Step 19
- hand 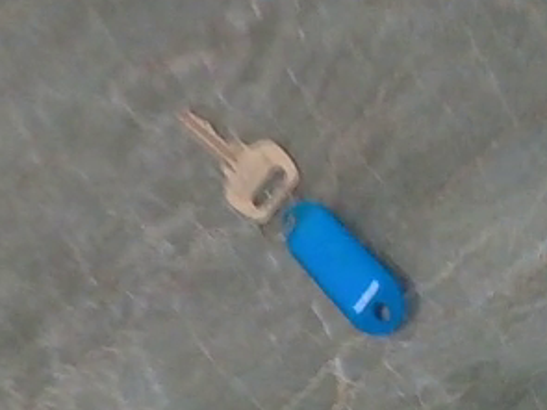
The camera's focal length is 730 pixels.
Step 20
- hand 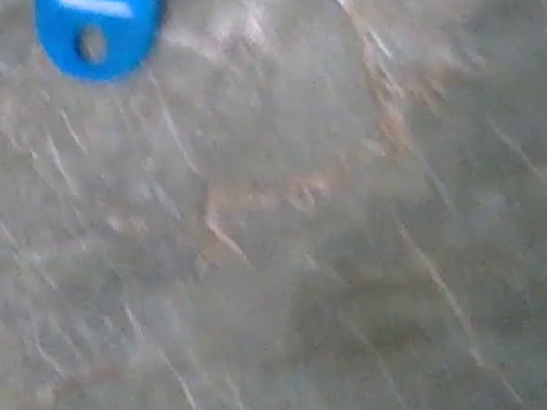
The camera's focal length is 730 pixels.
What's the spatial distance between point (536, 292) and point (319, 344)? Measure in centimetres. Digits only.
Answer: 3.1
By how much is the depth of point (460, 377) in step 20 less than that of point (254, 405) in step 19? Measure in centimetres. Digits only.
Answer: 12.9
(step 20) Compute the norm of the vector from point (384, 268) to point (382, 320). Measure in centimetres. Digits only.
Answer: 0.8
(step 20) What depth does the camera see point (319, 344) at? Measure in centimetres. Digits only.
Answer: 11.1
